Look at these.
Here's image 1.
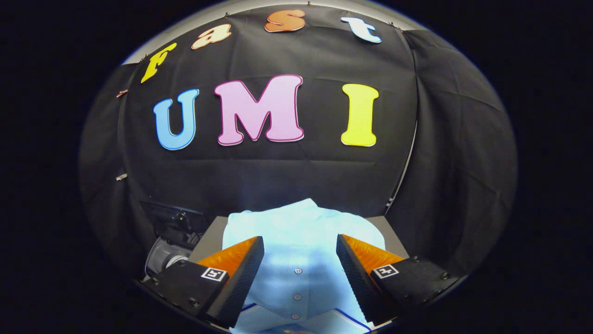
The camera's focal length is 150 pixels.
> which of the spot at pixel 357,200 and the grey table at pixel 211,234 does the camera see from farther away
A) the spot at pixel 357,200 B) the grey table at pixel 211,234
A)
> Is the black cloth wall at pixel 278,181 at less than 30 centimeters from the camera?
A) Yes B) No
B)
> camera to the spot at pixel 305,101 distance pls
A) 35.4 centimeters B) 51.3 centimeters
B)
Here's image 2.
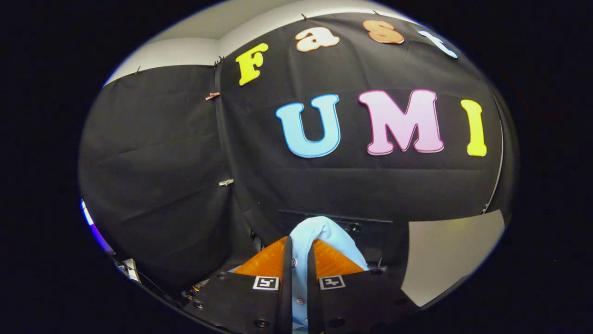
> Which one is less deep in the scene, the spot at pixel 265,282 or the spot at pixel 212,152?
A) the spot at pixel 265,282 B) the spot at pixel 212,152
A)
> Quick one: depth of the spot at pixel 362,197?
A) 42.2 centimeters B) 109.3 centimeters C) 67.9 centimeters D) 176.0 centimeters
C)
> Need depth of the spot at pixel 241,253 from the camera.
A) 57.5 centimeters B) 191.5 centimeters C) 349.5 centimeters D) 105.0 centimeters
D)
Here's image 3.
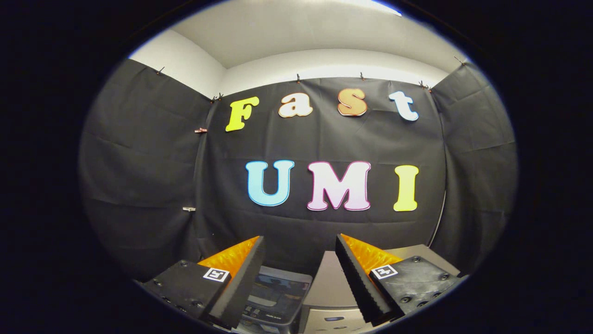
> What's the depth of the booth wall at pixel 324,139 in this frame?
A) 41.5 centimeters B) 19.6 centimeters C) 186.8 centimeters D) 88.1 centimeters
D)
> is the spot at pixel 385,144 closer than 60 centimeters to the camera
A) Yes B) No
B)
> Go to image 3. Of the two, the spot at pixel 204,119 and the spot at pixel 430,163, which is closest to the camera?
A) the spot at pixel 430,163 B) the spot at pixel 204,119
A)
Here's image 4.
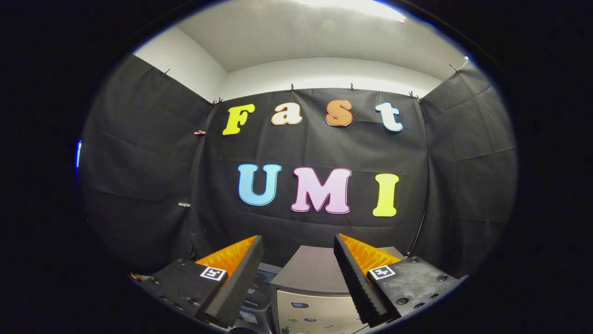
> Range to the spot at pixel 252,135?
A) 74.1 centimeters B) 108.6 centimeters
B)
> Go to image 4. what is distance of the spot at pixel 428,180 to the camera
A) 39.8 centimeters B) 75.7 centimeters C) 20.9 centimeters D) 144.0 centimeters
B)
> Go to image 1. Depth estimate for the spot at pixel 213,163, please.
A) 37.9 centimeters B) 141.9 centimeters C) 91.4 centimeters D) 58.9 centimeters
D)
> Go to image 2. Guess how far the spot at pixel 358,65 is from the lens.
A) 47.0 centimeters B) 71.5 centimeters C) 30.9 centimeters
A)
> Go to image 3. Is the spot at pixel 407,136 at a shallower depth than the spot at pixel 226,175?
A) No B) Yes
B)
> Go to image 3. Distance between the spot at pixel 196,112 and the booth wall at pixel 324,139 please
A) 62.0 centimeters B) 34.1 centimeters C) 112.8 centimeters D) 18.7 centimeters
C)
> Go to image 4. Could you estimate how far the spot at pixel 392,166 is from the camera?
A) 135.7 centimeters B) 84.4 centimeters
B)
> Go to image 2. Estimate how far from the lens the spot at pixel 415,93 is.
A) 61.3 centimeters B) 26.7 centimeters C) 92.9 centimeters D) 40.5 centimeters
D)
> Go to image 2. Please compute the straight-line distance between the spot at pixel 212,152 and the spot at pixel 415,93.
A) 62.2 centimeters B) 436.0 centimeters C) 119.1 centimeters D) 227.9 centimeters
C)
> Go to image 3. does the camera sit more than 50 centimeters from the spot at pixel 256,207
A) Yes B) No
A)
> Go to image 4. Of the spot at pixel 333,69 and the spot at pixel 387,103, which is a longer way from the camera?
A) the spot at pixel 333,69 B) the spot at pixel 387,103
A)
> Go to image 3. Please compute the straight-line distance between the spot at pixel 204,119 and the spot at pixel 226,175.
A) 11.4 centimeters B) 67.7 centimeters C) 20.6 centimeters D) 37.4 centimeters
B)
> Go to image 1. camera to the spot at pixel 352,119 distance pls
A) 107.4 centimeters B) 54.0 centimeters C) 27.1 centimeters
B)
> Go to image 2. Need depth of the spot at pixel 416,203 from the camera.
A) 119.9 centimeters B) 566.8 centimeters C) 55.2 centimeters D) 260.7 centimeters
C)
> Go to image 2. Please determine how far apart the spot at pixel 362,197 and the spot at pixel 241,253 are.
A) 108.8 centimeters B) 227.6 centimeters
A)
